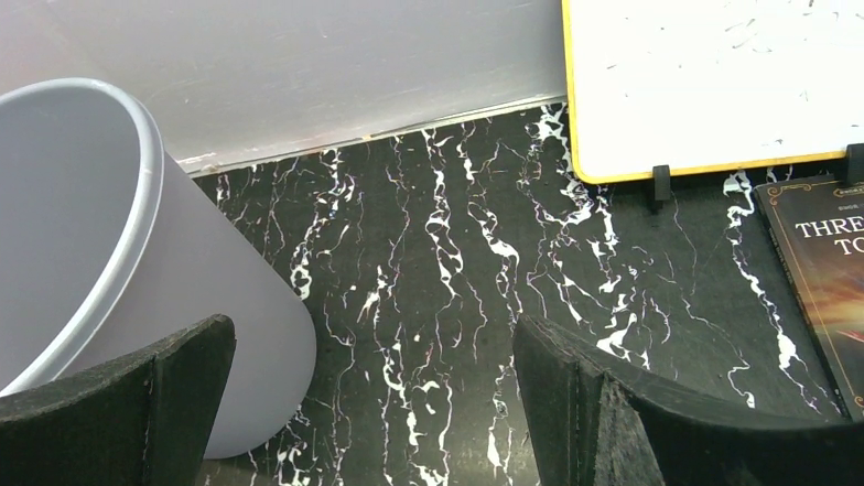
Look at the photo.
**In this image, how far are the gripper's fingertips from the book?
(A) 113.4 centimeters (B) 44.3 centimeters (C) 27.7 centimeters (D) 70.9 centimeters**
B

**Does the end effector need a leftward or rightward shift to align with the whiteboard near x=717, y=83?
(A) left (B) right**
B

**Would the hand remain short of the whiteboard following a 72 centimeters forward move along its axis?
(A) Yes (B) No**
B

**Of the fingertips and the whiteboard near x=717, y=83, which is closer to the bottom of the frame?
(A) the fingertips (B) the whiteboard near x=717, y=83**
A

